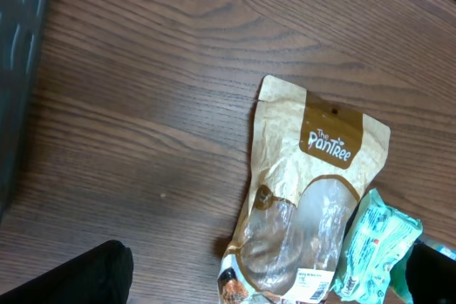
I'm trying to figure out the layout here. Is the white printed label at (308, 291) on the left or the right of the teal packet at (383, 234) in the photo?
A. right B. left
B
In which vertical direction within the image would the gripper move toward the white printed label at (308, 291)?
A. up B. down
B
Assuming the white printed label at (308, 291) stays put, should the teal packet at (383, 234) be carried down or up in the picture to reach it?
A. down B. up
A
